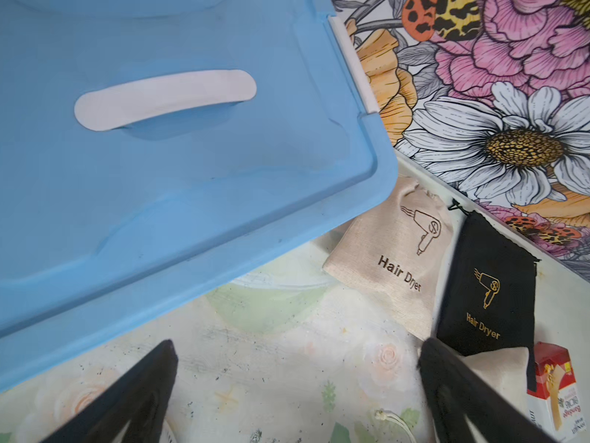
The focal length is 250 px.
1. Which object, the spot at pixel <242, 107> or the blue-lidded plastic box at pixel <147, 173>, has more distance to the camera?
The spot at pixel <242, 107>
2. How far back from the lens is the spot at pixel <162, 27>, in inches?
6.9 in
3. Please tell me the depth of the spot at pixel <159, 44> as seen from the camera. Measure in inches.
6.8 in
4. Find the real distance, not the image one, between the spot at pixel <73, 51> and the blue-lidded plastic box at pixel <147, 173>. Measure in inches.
3.3 in
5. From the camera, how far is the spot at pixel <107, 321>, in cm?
13.9 cm
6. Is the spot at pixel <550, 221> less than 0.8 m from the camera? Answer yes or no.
Yes
